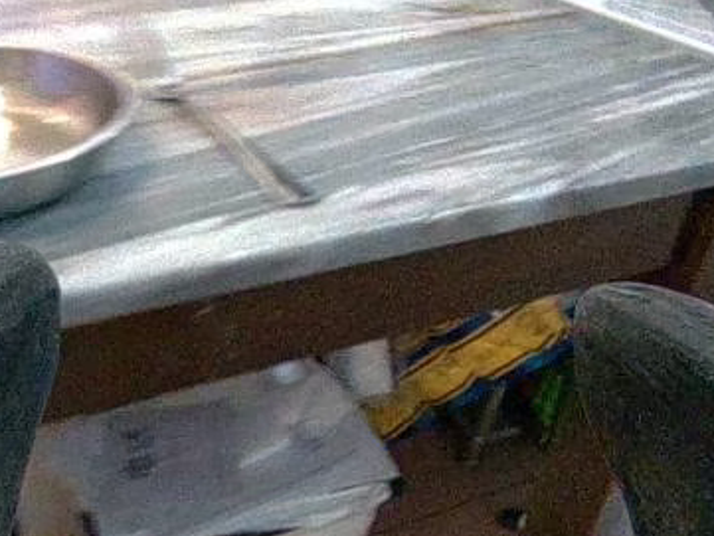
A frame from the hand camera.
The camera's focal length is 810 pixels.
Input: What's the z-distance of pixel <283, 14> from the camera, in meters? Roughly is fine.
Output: 0.58 m
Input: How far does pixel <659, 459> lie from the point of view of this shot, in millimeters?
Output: 88 mm
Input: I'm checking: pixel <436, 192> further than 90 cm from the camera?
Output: No
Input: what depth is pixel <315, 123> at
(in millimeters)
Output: 419 mm
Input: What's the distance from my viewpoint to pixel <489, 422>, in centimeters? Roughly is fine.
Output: 116 cm
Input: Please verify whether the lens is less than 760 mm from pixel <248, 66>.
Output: Yes
